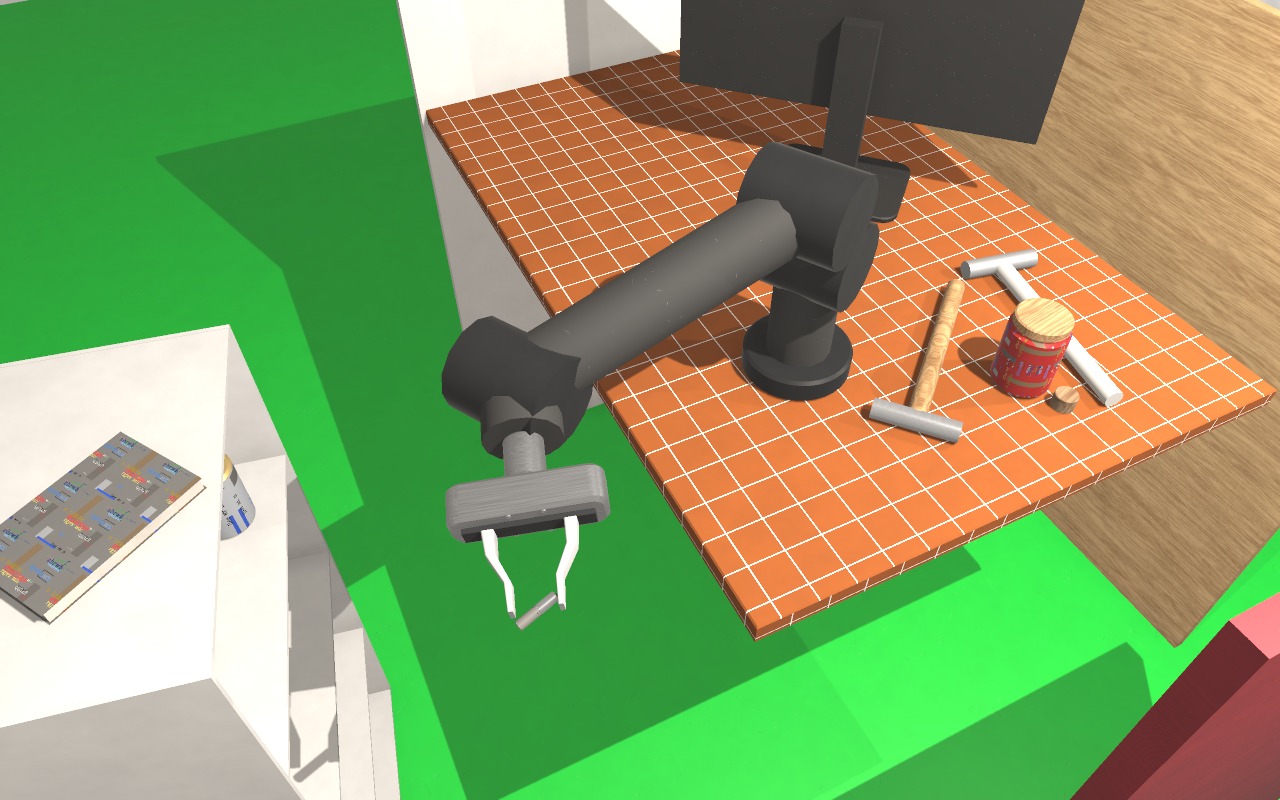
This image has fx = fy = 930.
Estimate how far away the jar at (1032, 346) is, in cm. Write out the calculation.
Real size: about 12.8 cm
Opposite edges: (1013, 395), (1051, 300)
Apparent size = sqrt((1051 - 1013)^2 + (395 - 300)^2) = 102 px
Depth = focal length * real size / apparent size = 930 * 12.8 / 102 = 116.7 cm
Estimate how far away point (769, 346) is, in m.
1.206
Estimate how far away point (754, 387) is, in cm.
121.6
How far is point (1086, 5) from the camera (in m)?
1.668
